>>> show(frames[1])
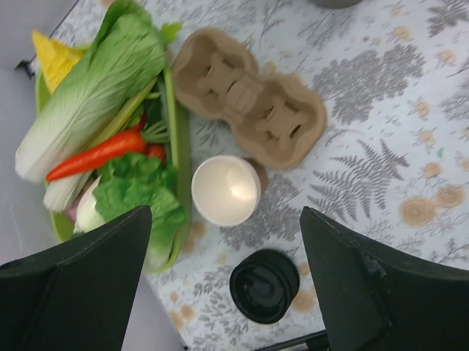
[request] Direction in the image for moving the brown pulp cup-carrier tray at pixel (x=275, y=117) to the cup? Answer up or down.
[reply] down
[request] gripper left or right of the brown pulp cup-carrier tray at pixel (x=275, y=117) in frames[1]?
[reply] left
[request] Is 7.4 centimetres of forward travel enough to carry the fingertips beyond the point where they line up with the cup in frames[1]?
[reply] no
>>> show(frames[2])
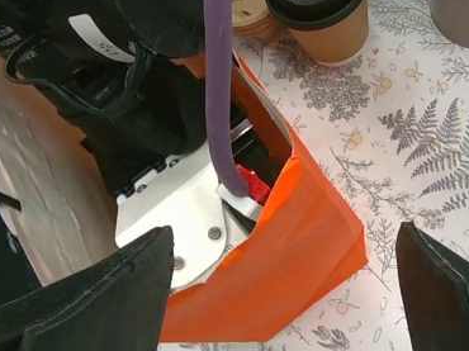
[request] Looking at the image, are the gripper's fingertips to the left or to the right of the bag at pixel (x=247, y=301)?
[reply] right
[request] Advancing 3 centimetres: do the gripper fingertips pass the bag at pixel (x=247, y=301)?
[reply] no
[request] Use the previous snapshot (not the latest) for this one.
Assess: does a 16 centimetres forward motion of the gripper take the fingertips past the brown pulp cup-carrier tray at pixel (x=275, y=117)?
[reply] no
